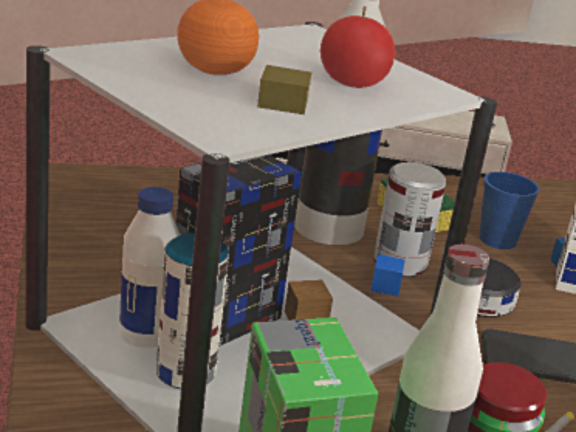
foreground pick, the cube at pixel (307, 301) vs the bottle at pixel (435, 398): the bottle
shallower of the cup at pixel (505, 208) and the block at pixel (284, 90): the block
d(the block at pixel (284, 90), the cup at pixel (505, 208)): 0.495 m
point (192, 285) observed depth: 0.678 m
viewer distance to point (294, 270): 1.047 m
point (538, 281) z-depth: 1.101 m
